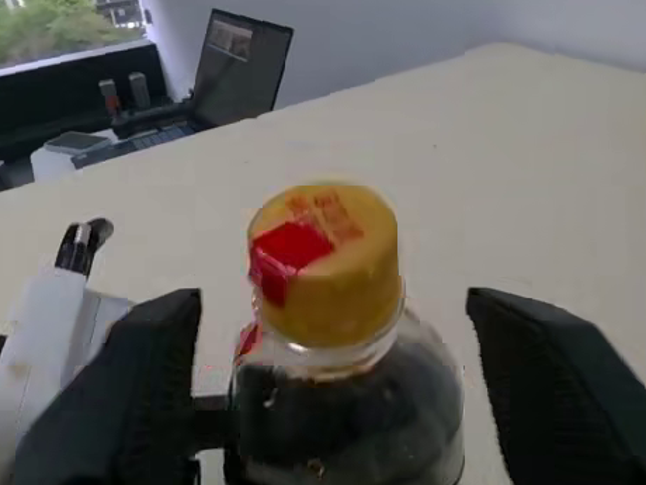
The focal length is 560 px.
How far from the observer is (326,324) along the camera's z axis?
0.100m

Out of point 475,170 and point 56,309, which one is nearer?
point 56,309

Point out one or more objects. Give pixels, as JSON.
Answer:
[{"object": "clear plastic bottle", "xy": [339, 401]}]

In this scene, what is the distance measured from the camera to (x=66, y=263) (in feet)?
0.490

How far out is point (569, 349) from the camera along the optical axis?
76mm

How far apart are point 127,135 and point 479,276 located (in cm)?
80.5

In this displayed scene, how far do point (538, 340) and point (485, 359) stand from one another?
18 millimetres

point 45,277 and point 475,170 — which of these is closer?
point 45,277

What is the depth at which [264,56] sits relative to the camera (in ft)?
2.805

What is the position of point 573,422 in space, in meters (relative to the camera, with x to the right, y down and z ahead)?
(0.031, 0.023, 0.071)

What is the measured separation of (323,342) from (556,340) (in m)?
0.042

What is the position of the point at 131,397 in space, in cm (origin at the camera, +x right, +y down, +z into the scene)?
(-2.4, 2.0, 6.7)

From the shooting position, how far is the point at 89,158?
3.070 feet

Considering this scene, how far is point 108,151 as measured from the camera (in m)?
0.943

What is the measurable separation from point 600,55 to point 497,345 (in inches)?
27.26

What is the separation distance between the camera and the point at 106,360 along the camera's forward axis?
0.072 m

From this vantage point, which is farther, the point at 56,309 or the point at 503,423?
the point at 56,309

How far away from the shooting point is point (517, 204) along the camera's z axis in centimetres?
41.8
